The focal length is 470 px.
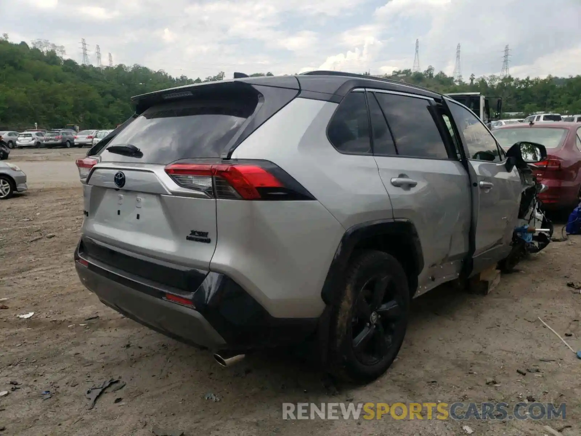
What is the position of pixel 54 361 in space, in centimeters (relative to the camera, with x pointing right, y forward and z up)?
(-165, 328, -100)

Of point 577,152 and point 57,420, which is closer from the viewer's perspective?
point 57,420

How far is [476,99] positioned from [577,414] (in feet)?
49.9

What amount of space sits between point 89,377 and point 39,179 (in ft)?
44.0

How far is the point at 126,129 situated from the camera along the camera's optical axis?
10.2 feet

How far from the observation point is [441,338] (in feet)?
11.8

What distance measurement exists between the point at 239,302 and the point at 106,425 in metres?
1.11

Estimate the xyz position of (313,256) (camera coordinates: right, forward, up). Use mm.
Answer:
(117, 2379, -196)

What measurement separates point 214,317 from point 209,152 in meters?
0.83

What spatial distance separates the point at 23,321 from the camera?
3959 mm

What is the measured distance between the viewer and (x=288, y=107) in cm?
250

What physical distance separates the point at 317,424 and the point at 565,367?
1.79 metres

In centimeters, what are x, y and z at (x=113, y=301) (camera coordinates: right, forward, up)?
(-103, 273, -48)

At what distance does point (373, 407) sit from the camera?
106 inches

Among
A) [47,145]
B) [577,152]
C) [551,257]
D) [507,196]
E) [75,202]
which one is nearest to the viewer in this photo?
[507,196]

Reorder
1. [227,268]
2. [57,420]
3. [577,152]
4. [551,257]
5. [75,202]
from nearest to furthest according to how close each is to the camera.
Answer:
[227,268]
[57,420]
[551,257]
[577,152]
[75,202]

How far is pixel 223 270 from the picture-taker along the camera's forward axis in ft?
7.18

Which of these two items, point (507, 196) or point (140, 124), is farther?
point (507, 196)

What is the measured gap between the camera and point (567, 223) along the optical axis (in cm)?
712

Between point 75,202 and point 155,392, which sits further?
point 75,202

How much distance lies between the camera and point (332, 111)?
104 inches

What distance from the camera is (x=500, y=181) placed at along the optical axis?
411 centimetres

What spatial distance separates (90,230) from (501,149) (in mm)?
3689
